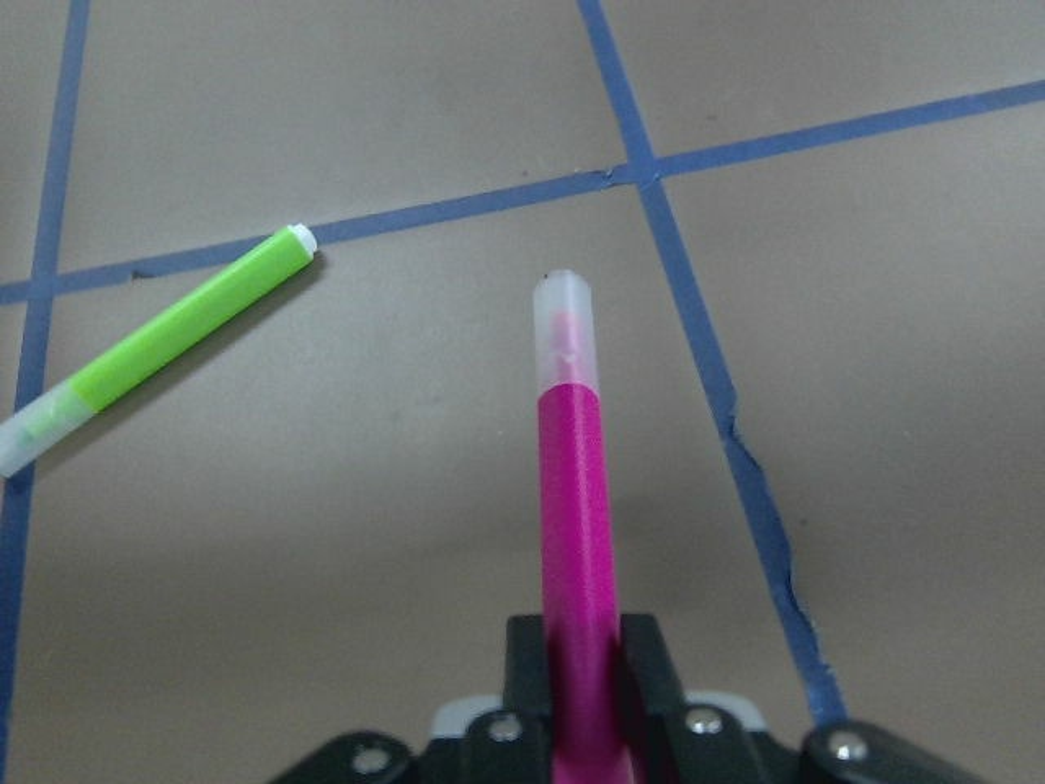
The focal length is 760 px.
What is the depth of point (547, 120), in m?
0.314
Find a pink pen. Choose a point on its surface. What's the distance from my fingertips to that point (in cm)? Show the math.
Where the fingertips would meet: pixel (581, 665), depth ≈ 16.0 cm
Pink pen: pixel (582, 624), depth ≈ 14.5 cm
Ahead = object depth − fingertip depth = 14.5 − 16.0 = -1.5 cm
Right of the fingertips ≈ -0.1 cm
Down from the fingertips ≈ -1.3 cm
Total distance = √(ahead² + right² + down²) = √((-1.5)² + (-0.1)² + (-1.3)²) = 2.0 cm
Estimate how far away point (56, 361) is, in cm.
28.0
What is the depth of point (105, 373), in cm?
26.0
